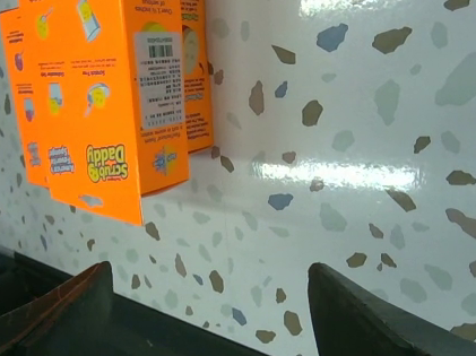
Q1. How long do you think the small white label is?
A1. 4.9 centimeters.

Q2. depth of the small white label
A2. 23.4 centimeters.

